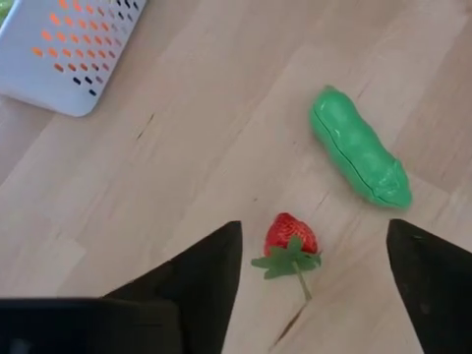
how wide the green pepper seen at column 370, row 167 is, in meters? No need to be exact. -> Roughly 0.03 m
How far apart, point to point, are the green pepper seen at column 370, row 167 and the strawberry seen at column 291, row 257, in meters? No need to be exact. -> Roughly 0.07 m
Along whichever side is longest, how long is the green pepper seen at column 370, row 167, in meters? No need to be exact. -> Roughly 0.08 m
